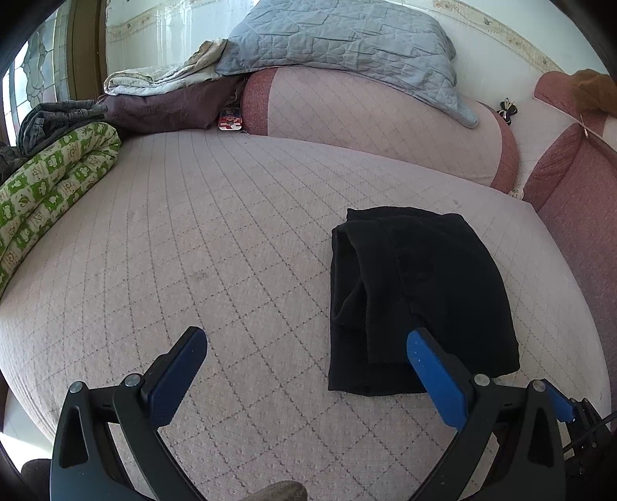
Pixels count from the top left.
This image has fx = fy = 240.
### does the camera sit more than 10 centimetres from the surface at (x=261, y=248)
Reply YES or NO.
YES

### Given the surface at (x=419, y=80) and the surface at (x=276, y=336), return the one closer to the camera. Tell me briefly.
The surface at (x=276, y=336) is in front.

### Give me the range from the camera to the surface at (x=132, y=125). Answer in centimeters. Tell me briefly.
Somewhere near 45.7 centimetres.

